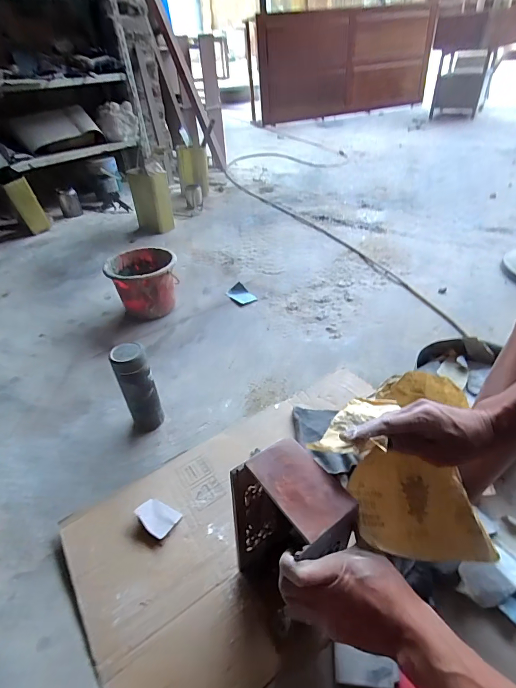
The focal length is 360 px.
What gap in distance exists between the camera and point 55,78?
1.635 metres

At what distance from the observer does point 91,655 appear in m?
0.512

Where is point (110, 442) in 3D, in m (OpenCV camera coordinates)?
(-0.321, 0.215, 0.793)

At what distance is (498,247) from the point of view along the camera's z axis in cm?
145.6

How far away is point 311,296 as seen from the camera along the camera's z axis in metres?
1.232

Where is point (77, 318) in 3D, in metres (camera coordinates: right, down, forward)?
(-0.571, -0.080, 1.151)

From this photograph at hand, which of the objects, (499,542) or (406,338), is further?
(406,338)

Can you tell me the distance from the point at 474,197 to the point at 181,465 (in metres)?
1.940

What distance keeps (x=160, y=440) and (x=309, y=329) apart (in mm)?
542

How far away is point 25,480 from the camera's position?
735 millimetres

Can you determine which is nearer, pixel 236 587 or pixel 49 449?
pixel 236 587

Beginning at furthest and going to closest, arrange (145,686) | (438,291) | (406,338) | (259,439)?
1. (438,291)
2. (406,338)
3. (259,439)
4. (145,686)

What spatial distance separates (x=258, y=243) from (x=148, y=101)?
3.958ft

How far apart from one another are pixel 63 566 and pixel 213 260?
3.625ft

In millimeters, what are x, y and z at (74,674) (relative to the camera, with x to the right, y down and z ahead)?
(-250, 452, 498)

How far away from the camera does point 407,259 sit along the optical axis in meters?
1.380

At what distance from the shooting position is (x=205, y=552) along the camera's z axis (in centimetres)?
61.2

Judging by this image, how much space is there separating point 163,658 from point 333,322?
87.2 centimetres

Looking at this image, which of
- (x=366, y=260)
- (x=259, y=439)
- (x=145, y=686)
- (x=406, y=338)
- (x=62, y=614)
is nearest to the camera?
(x=145, y=686)

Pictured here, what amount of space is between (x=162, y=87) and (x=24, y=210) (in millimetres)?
1127

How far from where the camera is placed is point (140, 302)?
3.534ft

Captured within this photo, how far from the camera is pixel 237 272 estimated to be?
1.382 m

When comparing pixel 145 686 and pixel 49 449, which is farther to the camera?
pixel 49 449
